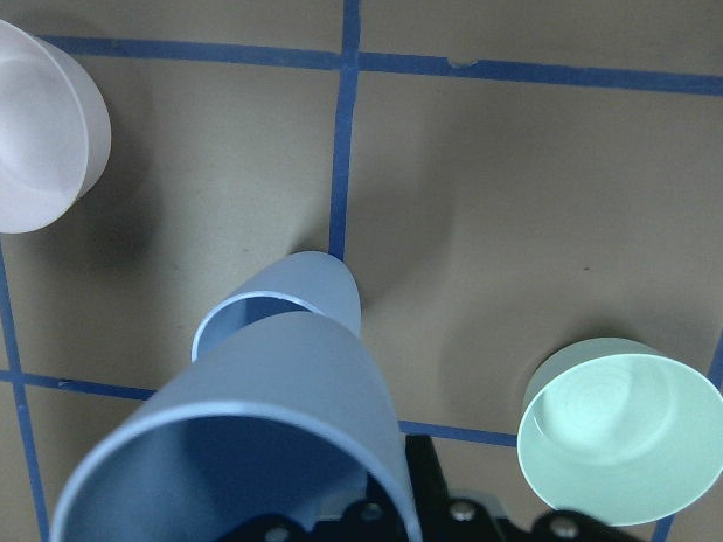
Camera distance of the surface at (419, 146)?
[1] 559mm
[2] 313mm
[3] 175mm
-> [2]
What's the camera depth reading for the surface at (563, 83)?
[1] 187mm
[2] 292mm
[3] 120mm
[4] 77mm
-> [2]
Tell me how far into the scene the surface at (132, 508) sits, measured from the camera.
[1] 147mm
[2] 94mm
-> [1]
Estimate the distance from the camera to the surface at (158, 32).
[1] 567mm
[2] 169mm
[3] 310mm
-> [3]
